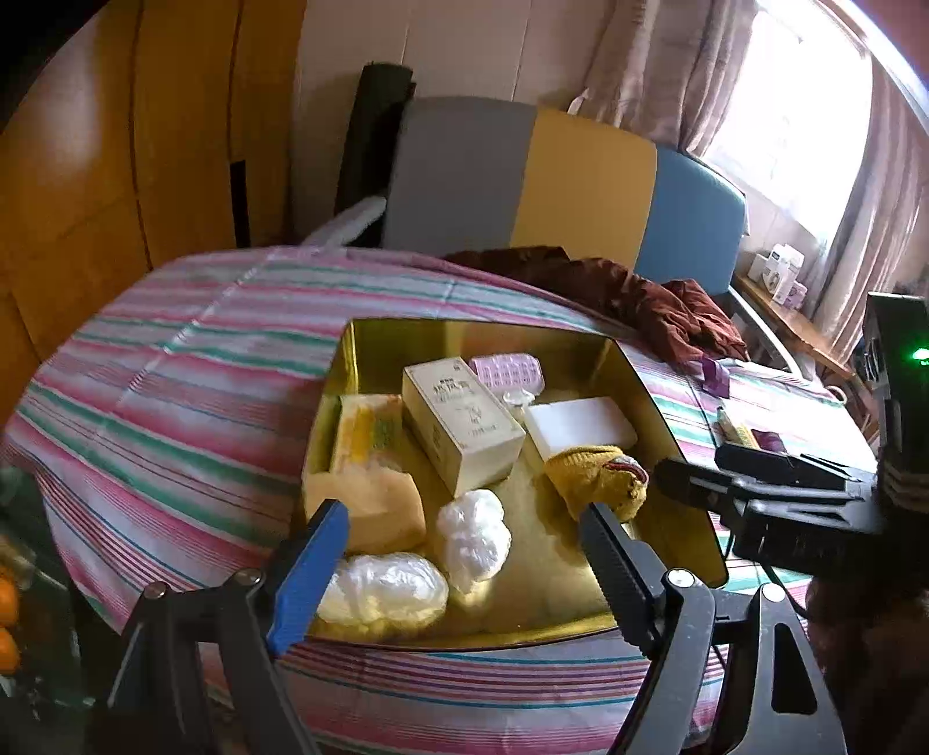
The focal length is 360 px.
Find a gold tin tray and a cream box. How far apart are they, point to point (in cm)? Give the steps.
Gold tin tray: pixel (557, 561), depth ≈ 23.0 cm
Cream box: pixel (461, 430), depth ≈ 23.6 cm
Offset across the image ≈ 11.6 cm
Depth offset = 23.6 - 23.0 = 0.6 cm
Total distance = √(offset across the image² + depth offset²) = √(11.6² + 0.6²) = 11.6 cm
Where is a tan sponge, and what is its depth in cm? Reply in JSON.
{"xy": [371, 502], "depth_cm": 18.2}
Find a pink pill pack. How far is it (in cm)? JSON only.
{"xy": [506, 371], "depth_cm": 32.3}
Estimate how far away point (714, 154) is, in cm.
84.6
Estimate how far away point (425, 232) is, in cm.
94.4
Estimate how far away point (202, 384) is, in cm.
30.4
